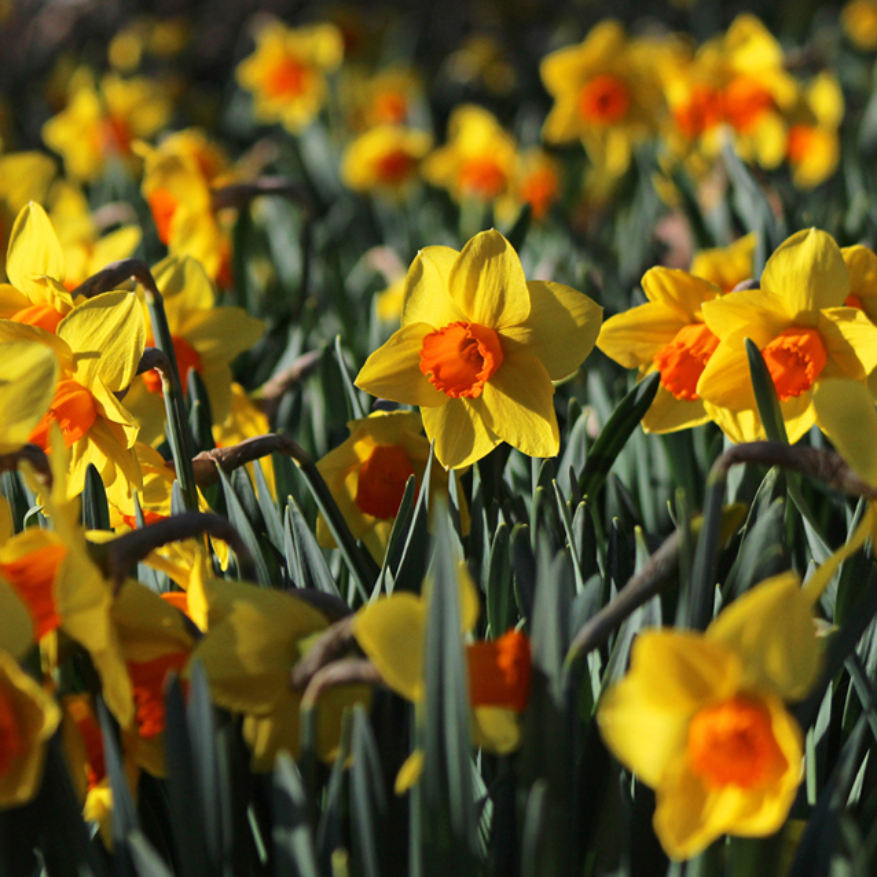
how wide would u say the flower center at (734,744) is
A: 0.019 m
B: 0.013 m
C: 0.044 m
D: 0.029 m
D
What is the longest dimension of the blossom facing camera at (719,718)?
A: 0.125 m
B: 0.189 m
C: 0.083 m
C
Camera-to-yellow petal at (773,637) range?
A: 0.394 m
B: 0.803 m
A
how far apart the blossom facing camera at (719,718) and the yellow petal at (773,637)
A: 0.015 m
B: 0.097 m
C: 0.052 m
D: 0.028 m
D
